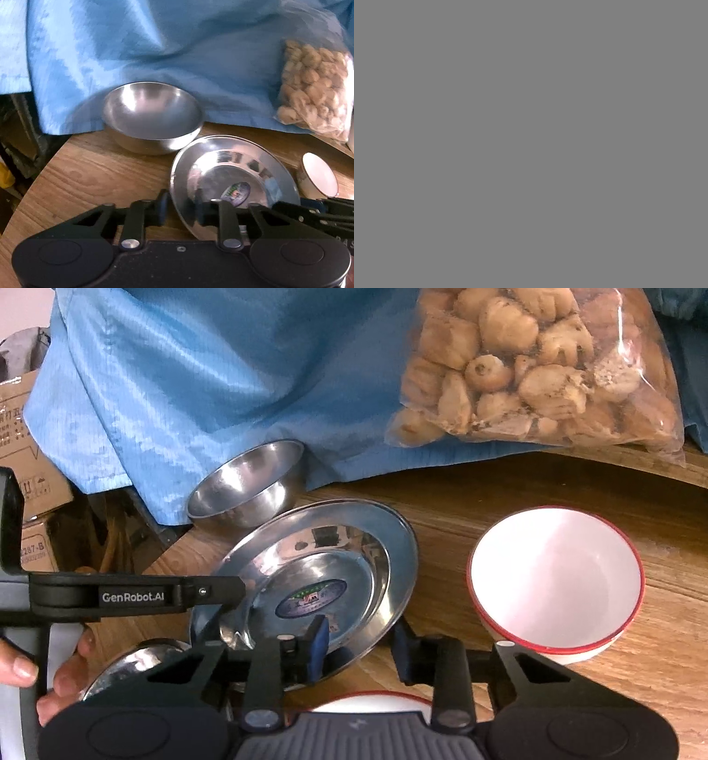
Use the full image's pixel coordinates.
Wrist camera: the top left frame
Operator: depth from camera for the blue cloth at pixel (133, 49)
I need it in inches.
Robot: Approximately 8.5 inches.
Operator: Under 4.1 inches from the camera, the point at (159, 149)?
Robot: Nope.
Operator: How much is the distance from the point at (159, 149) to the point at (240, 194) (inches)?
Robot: Approximately 4.0 inches.
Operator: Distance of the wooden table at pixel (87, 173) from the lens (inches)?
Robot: Approximately 7.0 inches.
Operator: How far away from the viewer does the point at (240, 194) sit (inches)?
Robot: Approximately 7.1 inches.
